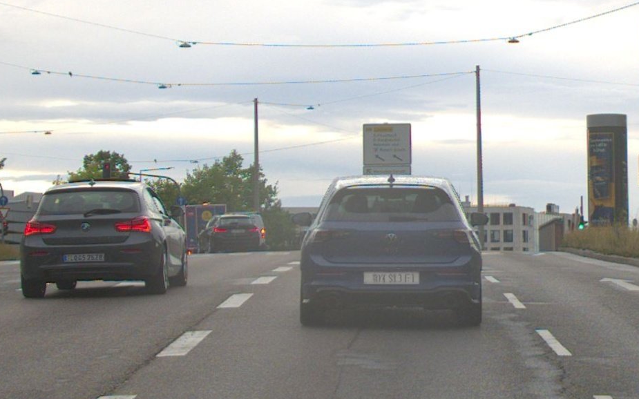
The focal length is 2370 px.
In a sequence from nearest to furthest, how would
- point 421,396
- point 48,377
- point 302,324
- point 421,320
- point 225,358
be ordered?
point 421,396
point 48,377
point 225,358
point 421,320
point 302,324

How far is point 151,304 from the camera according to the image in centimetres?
2691

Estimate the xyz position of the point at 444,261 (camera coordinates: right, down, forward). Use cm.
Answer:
(114, 56, 2147)

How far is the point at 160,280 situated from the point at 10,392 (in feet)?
40.2

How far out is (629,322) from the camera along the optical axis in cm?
2326

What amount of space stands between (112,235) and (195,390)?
12121mm

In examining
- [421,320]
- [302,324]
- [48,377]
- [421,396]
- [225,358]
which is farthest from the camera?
[302,324]

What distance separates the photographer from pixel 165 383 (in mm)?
17014

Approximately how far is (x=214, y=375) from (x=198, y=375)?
127 mm

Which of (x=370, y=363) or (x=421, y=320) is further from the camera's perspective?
(x=421, y=320)

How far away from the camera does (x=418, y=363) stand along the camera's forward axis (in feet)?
60.4

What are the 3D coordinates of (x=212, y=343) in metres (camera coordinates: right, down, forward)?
(-0.93, 1.25, 20.74)

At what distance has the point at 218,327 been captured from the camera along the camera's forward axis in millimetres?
23005

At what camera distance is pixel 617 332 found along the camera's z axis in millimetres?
21985

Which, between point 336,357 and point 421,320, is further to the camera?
point 421,320

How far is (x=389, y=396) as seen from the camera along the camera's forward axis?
52.1 ft

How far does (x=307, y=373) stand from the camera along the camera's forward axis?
17.6m

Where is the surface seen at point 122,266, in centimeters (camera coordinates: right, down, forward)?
(-233, 79, 2822)

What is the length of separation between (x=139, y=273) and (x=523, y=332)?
7.66 metres

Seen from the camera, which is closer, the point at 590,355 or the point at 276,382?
the point at 276,382

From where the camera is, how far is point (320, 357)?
19177 millimetres

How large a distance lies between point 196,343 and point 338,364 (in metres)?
2.53

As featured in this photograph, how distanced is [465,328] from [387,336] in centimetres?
75
